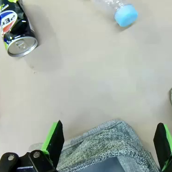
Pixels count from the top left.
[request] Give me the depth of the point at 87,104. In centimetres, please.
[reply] About 24.6 cm.
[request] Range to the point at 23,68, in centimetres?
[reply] About 27.6 cm.
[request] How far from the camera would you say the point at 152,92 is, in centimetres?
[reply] About 22.7 cm.
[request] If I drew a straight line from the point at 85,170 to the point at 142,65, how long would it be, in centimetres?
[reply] About 17.7 cm.
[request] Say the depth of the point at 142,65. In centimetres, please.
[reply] About 23.3 cm.
